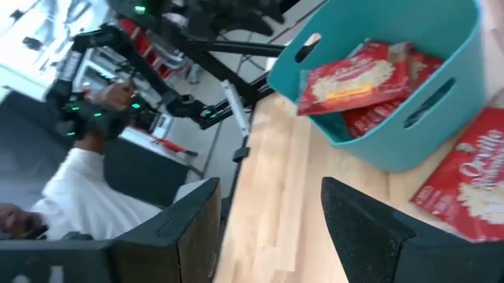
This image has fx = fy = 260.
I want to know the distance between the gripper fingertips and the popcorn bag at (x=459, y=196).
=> Around 244 millimeters to the popcorn bag at (x=459, y=196).
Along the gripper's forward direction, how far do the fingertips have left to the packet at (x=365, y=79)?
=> Around 266 millimeters forward.
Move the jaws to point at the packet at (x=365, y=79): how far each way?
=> It needs 149 millimeters right and 15 millimeters up.
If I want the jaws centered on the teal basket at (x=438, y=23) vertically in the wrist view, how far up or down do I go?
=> Target offset 83 millimeters up.
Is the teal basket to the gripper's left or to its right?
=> I'm going with right.
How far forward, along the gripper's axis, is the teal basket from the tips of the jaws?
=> Close to 221 millimeters.
